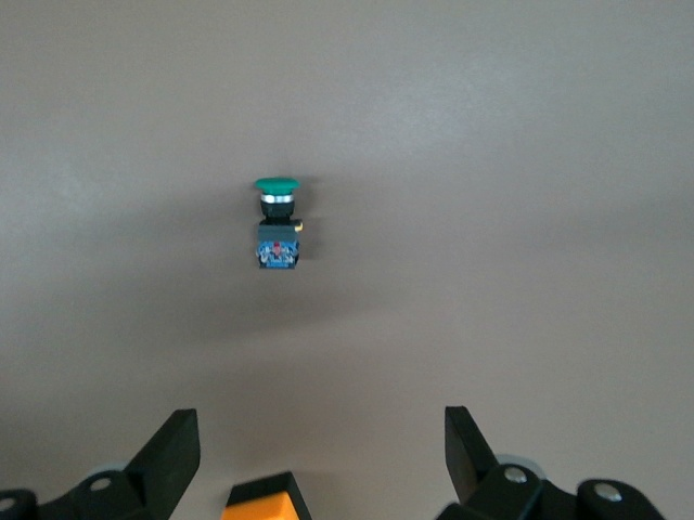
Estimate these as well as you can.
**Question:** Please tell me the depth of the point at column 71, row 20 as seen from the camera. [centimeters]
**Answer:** Roughly 35.0 cm.

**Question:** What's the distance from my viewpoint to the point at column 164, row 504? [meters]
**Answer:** 0.121 m, roughly.

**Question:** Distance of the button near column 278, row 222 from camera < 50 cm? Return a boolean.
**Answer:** true

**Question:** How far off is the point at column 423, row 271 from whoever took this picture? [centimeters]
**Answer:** The point at column 423, row 271 sits about 40.3 cm away.

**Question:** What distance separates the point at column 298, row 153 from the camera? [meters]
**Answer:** 0.377 m.

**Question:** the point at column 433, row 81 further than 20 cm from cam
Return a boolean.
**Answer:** true

